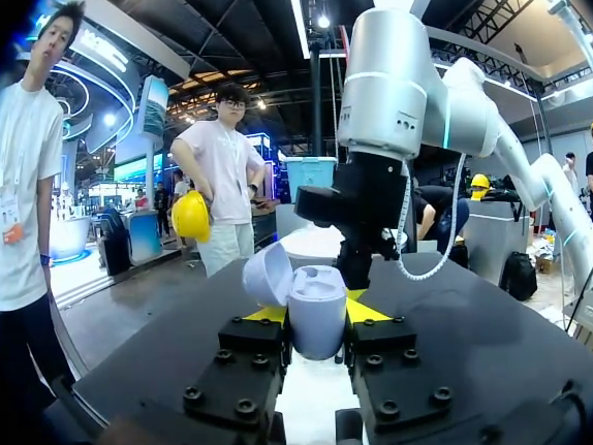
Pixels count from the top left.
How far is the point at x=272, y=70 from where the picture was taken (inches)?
About 172.6 inches
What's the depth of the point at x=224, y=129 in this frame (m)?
About 1.016 meters
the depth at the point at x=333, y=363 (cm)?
About 21.0 centimeters
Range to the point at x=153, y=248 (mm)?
About 2786 millimeters
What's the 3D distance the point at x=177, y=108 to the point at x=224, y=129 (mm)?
About 5583 millimeters
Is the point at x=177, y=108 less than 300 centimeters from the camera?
No
